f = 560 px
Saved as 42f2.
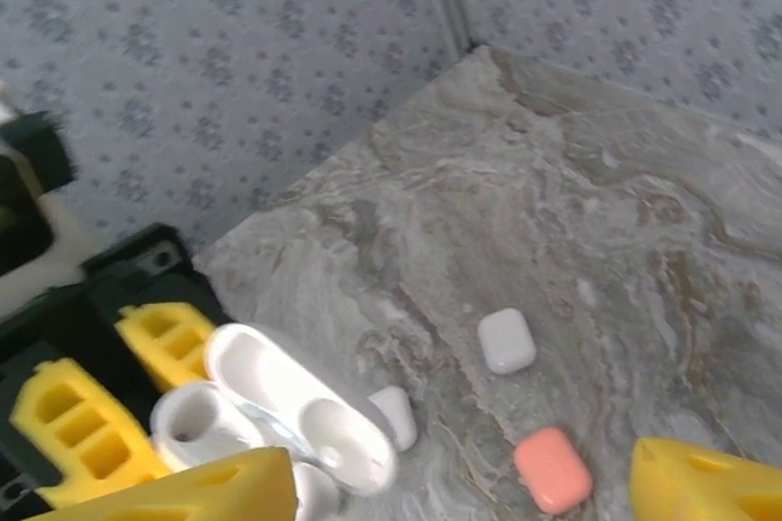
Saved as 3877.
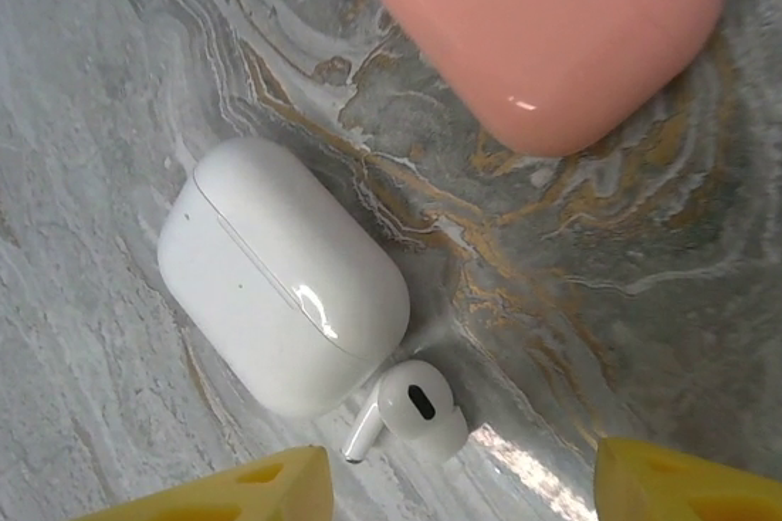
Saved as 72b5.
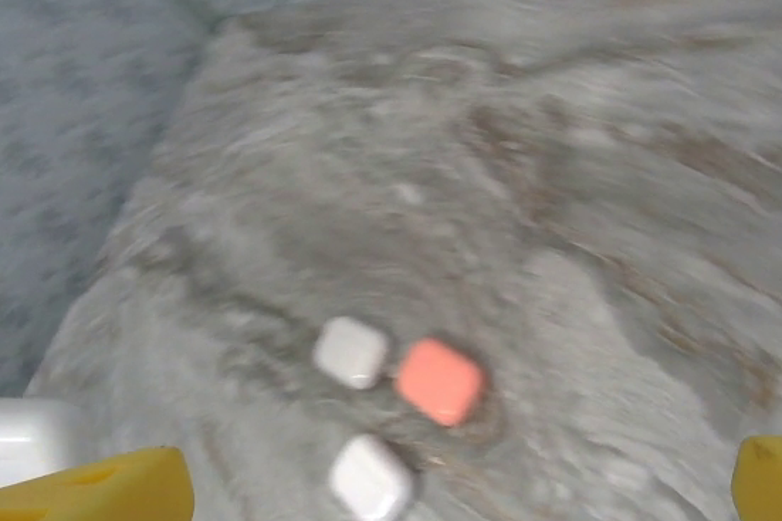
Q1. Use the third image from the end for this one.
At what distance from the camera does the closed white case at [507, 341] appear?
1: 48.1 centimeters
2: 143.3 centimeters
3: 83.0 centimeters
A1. 1

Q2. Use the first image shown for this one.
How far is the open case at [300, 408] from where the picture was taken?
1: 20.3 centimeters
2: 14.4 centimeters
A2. 2

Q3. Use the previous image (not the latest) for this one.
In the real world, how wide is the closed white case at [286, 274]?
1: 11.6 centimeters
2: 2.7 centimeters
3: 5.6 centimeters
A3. 3

